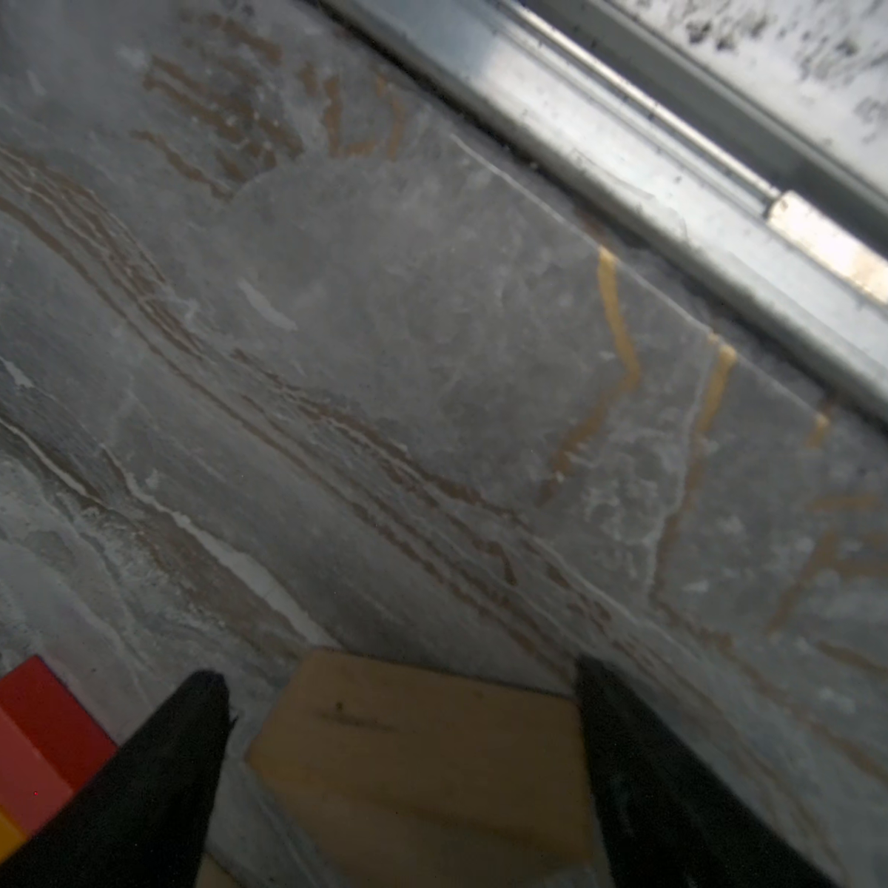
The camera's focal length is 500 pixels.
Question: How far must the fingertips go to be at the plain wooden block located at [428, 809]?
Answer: Around 0.8 inches to the plain wooden block located at [428, 809].

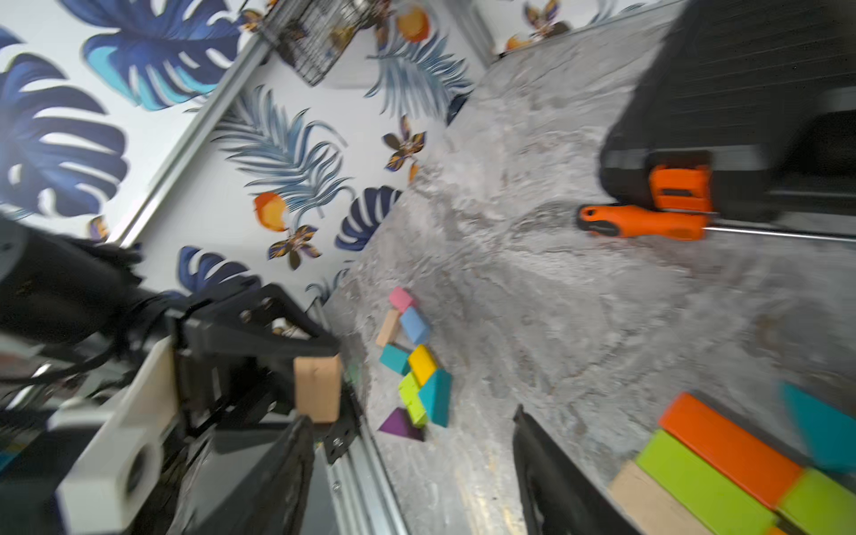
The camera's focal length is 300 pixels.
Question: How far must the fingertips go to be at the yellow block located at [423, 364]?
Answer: Around 12.5 inches to the yellow block located at [423, 364].

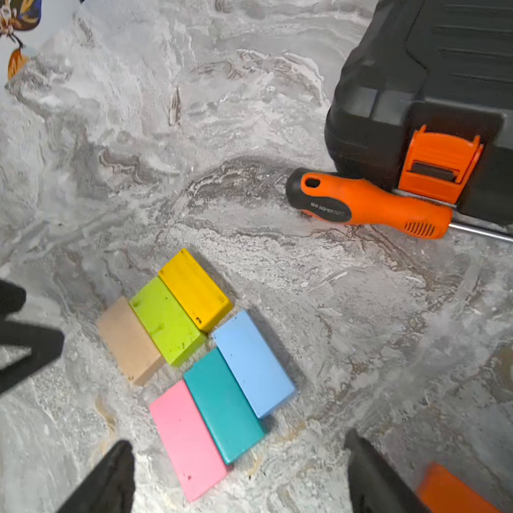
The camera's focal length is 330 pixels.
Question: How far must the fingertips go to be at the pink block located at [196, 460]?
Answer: Around 4.9 inches to the pink block located at [196, 460].

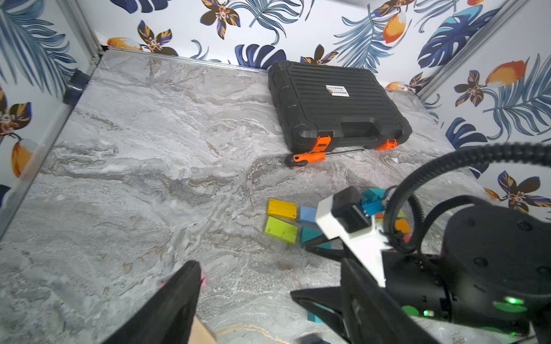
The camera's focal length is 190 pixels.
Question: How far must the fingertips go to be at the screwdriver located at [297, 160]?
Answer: Around 14.2 inches to the screwdriver located at [297, 160].

